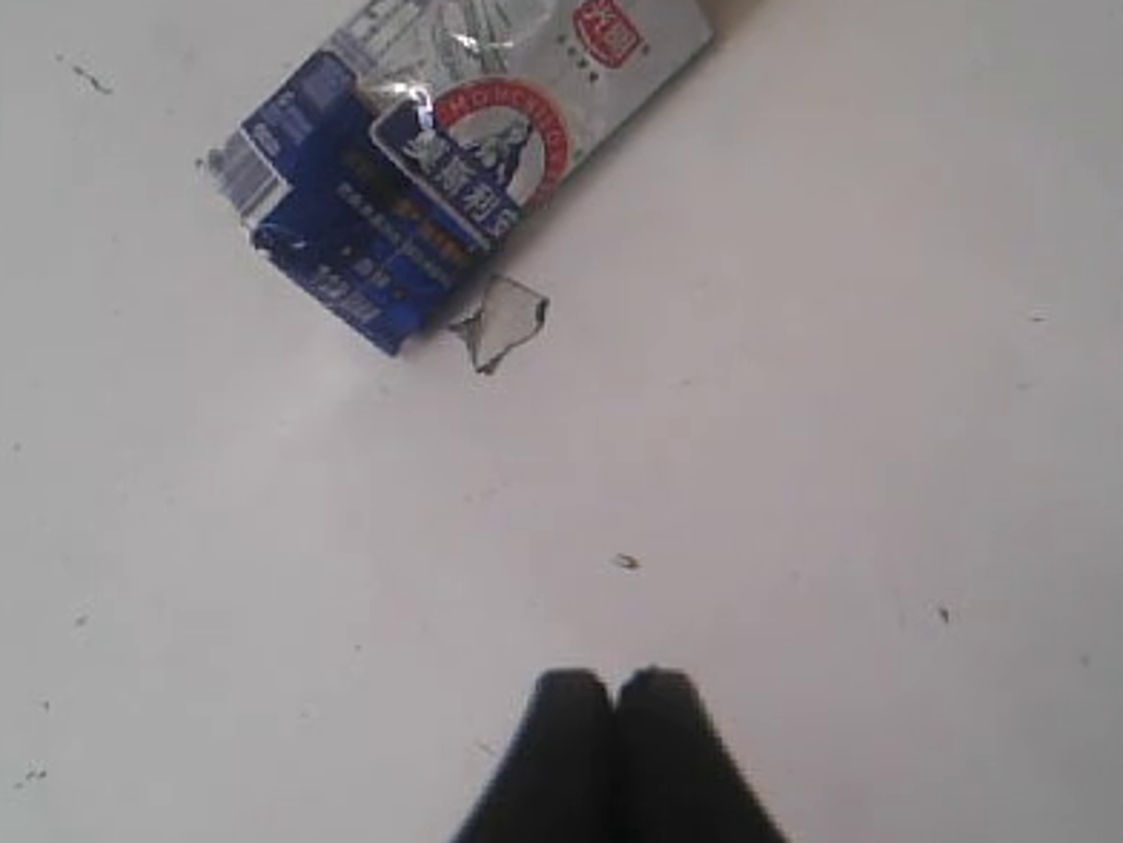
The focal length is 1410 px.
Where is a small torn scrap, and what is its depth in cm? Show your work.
Pixel: (514, 316)
Opposite edges: (469, 357), (528, 291)
Size in the image = √((528 - 469)² + (357 - 291)²) = 89 px
Actual size ≈ 1.8 cm
Distance from the camera = focal length · actual size / size in the image = 1410 · 1.8 / 89 = 28.5 cm
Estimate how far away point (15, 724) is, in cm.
30.6
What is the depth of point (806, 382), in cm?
24.1
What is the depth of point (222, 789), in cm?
26.6
